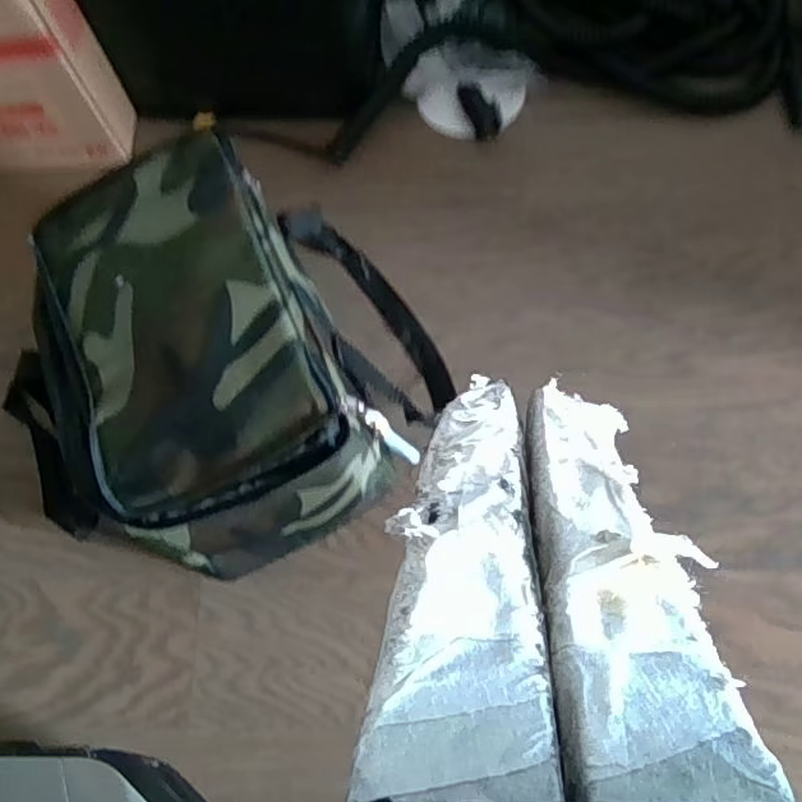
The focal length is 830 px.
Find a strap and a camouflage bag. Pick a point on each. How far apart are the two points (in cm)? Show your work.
Strap: at (437, 374), depth ≈ 77.8 cm
Camouflage bag: at (193, 391), depth ≈ 60.9 cm
Gap in the image plane ≈ 18.0 cm
Depth gap = 77.8 - 60.9 = 16.9 cm
Straight-line distance = sqrt(gap in the image plane^2 + depth gap^2) = sqrt(18.0^2 + 16.9^2) = 24.7 cm
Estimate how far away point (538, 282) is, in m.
0.811
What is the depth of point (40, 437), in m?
0.779
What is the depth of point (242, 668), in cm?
70.2
